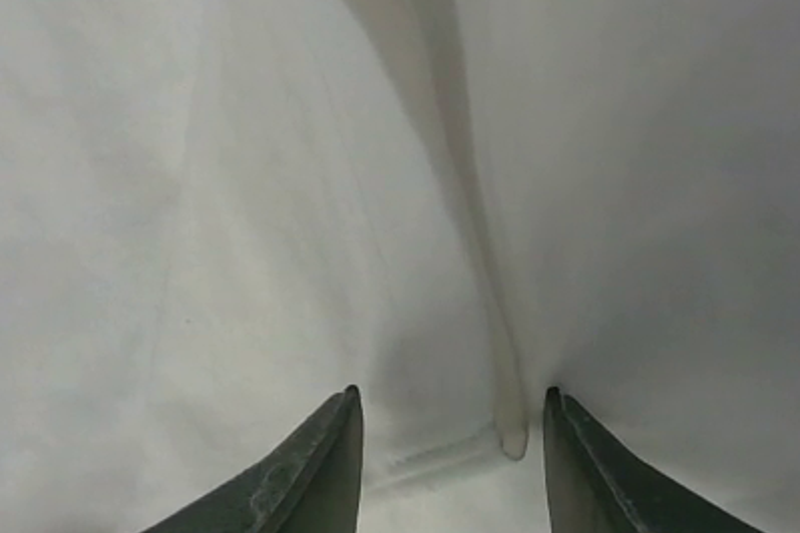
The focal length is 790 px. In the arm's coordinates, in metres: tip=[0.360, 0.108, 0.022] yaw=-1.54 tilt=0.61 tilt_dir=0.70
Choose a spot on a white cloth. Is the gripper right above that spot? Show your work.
White cloth: pixel (698, 127)
Where the gripper would land: (472, 388)
Gap right in the image ≈ 0.038 m
Gap up in the image ≈ 0.055 m
Image right, in the arm's axes = (cos(yaw), sin(yaw)) = (cos(-1.54), sin(-1.54)) = (0.031, -1.000)
Image up, in the arm's axes = (-sin(yaw), cos(yaw)) = (1.000, 0.031)
Move = gap right × image right + gap up × image up = 0.038 × (0.031, -1.000) + 0.055 × (1.000, 0.031) = (0.056, -0.036) m
Target = tip + move = (0.360, 0.108) + (0.056, -0.036) = (0.416, 0.072) m
Length of the move = √(0.056² + (-0.036)²) = 0.067 m
Lined up (within 0.02 m)? 0.067 ≥ 0.02, so no
